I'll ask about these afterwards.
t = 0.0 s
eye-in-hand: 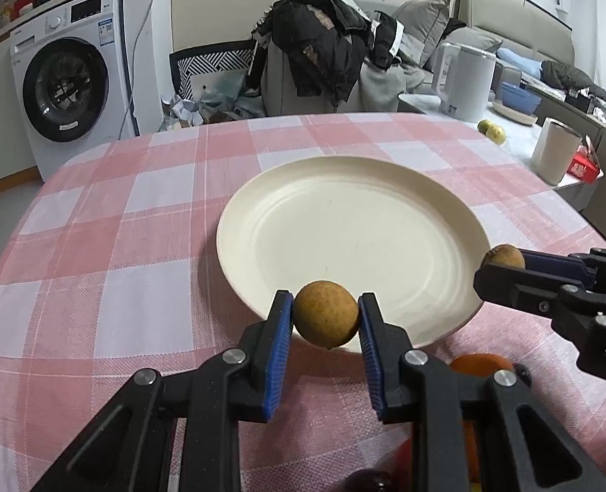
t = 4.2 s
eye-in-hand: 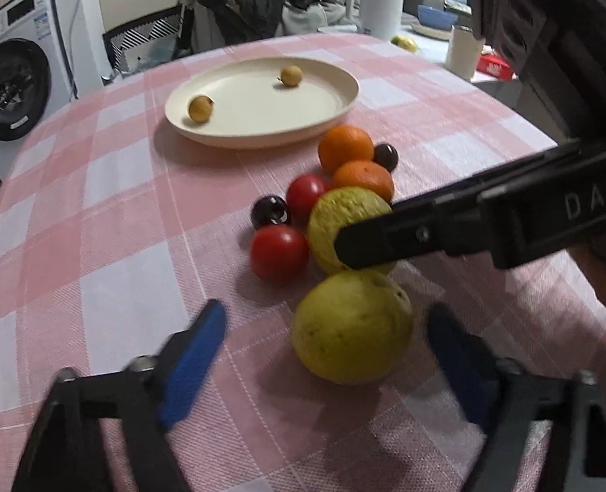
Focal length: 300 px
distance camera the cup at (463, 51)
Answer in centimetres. 52.3 centimeters
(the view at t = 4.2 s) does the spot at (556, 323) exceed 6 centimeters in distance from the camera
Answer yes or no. yes
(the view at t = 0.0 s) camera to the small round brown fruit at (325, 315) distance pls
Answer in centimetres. 10.8 centimeters
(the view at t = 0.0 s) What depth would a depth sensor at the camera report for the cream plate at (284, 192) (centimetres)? 25.4 centimeters
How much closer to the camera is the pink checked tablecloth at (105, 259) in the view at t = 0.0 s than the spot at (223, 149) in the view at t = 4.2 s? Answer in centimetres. 3.7 centimeters
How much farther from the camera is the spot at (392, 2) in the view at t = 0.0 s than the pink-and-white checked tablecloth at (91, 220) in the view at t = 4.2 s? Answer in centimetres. 118.2 centimeters
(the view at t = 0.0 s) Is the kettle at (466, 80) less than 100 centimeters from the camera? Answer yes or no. yes
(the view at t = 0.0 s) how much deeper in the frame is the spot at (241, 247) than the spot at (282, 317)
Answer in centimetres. 10.3 centimeters
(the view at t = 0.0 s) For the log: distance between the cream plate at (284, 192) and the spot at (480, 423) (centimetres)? 22.6 centimeters
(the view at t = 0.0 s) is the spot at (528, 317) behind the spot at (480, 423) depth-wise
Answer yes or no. yes
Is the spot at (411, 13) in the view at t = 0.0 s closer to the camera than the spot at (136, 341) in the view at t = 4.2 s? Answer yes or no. no
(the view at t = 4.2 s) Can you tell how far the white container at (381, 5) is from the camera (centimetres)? 66.5 centimeters
